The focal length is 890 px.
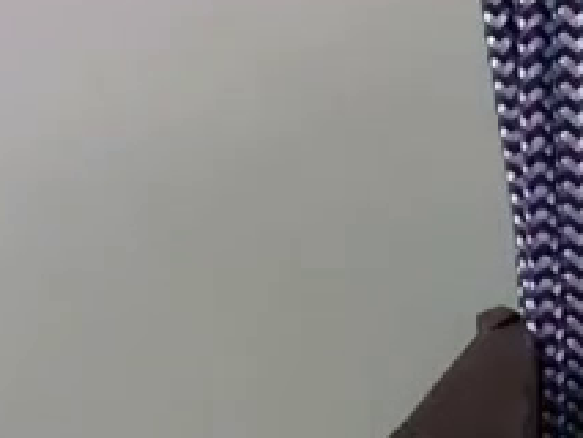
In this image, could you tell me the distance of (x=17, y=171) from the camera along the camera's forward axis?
0.244 metres

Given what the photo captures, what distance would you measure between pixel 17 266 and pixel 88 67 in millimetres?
54

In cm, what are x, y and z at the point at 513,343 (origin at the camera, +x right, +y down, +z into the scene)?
(2.4, 1.4, 9.4)

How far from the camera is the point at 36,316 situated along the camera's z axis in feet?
0.795

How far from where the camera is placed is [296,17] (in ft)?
0.726

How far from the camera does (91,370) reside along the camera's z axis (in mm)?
237

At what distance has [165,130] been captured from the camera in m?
0.232

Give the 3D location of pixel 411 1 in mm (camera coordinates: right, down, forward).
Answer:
(29, -53, 212)

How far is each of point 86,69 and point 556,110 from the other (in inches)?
6.73

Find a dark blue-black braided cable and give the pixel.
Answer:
(578, 26)

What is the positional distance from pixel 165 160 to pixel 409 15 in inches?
2.77

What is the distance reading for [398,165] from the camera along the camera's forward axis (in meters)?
0.213

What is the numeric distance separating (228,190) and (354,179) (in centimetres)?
3.2

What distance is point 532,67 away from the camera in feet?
0.293

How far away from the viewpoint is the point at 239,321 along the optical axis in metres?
0.225
